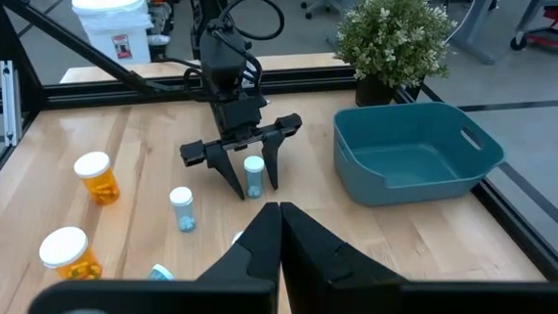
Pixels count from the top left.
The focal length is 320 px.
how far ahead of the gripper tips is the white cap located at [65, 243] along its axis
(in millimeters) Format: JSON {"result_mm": 180}
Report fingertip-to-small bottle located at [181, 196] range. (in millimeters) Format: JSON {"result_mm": 288}
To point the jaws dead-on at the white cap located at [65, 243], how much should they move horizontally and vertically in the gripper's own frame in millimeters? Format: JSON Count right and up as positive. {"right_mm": -199, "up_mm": -140}
